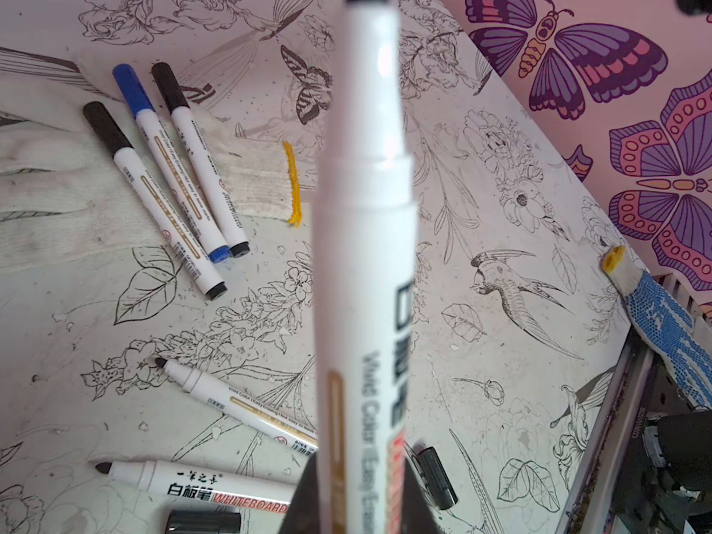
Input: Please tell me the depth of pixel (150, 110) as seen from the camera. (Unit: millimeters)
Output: Approximately 255 millimeters
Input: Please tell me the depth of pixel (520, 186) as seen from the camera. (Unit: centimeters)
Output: Approximately 48.6 centimeters
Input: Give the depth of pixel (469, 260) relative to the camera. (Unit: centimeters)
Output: Approximately 38.5 centimeters
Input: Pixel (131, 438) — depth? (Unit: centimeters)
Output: Approximately 20.2 centimeters
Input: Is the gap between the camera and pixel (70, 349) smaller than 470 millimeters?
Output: Yes
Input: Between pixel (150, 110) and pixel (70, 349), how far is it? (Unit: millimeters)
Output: Approximately 146 millimeters
